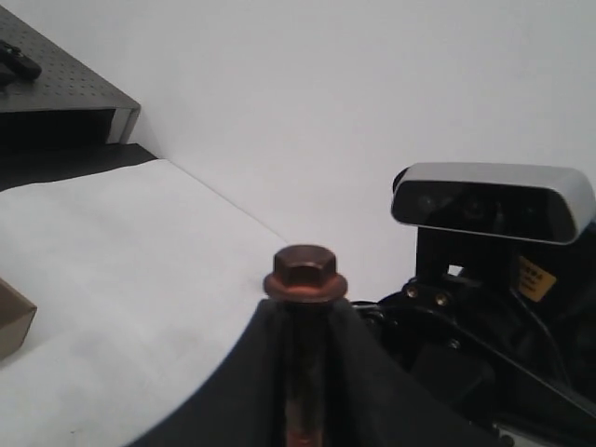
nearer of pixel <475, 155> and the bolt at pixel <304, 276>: the bolt at pixel <304, 276>
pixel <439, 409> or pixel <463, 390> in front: pixel <439, 409>
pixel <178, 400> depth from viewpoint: 17 in
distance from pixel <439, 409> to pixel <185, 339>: 18 in
